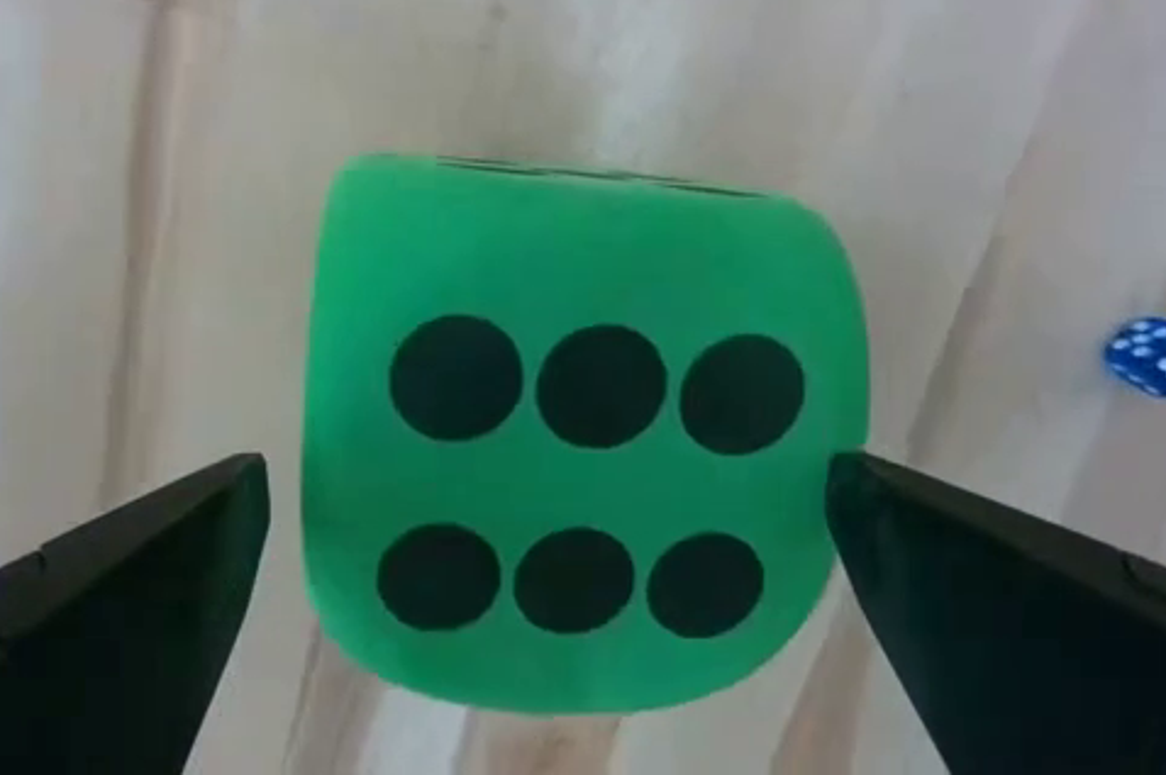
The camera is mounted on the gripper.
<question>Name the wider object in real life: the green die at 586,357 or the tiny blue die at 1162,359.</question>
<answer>the green die</answer>
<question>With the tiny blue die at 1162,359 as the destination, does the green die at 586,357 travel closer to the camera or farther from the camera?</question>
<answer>farther</answer>
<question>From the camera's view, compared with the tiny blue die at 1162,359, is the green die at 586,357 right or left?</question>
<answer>left</answer>
